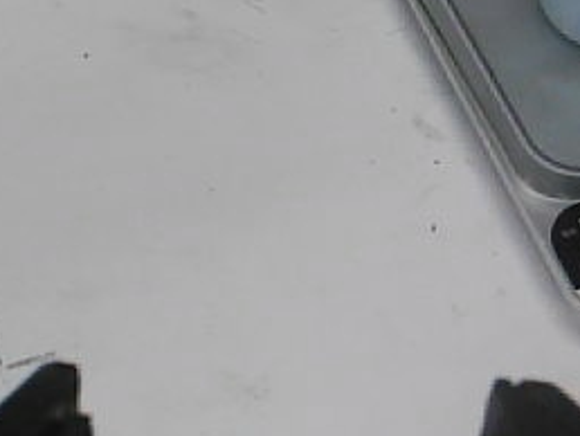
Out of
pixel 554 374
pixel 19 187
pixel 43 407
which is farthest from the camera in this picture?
pixel 19 187

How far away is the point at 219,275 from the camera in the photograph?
40.8 cm

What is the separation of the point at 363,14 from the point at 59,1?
13.3 cm

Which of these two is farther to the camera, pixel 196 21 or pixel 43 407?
pixel 196 21

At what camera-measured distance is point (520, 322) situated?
1.315 ft

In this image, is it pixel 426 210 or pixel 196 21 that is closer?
pixel 426 210

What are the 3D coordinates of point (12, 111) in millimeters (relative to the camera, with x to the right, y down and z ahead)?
(-112, -43, 447)

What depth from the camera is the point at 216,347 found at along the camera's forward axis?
15.44 inches

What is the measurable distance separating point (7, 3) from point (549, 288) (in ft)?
0.849

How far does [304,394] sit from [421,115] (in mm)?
134

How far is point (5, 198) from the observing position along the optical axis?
42.4cm

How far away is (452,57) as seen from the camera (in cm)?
44.1

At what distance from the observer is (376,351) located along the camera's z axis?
393 millimetres

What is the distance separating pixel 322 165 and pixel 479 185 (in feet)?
0.206

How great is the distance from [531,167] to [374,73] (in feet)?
0.305

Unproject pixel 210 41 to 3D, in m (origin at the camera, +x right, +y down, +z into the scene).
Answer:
(-0.034, -0.076, 0.472)

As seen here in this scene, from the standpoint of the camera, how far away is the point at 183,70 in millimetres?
462

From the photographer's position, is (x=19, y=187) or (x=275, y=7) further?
(x=275, y=7)

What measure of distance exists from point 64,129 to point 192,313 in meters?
0.099

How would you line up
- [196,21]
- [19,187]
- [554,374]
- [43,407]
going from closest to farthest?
[43,407] → [554,374] → [19,187] → [196,21]

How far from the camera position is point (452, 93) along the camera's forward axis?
46.0 centimetres

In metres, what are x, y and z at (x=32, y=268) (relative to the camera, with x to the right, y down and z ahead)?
(-0.094, 0.018, 0.407)

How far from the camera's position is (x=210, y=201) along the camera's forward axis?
1.398 feet
